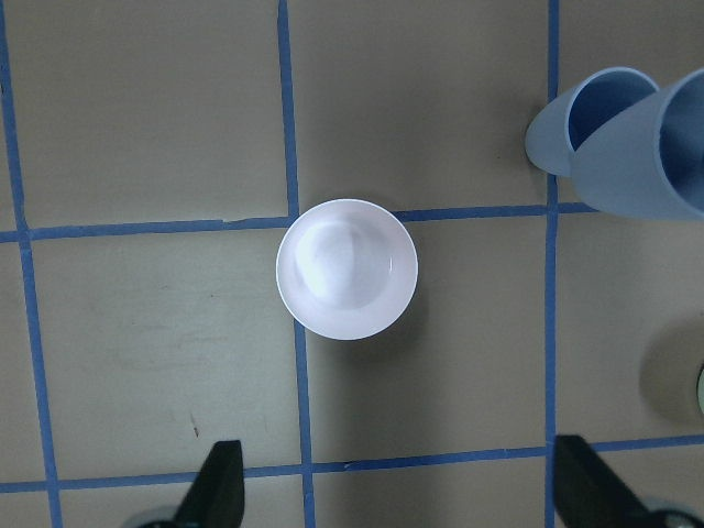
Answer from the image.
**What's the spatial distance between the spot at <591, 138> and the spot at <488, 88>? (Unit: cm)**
~14.5 cm.

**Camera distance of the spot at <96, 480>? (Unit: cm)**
~48.4 cm.

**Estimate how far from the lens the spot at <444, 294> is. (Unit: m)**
~0.480 m.

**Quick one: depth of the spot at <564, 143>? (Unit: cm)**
~37.1 cm.

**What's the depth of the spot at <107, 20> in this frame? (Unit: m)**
~0.434 m.

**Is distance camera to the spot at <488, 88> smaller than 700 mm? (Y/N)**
Y.

